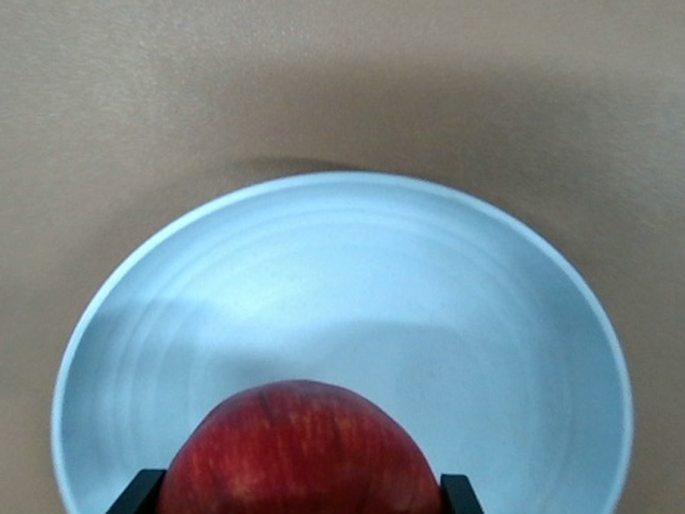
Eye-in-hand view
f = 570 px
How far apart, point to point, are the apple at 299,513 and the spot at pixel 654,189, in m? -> Roughly 0.166 metres.
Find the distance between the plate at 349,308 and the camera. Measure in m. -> It's about 0.205 metres away.
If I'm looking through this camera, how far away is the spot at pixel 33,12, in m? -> The depth is 0.185 metres.
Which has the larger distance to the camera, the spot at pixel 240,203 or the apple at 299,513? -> My answer is the spot at pixel 240,203.
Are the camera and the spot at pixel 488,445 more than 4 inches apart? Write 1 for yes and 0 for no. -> 1
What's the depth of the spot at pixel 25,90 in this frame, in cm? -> It's roughly 19.0 centimetres from the lens.
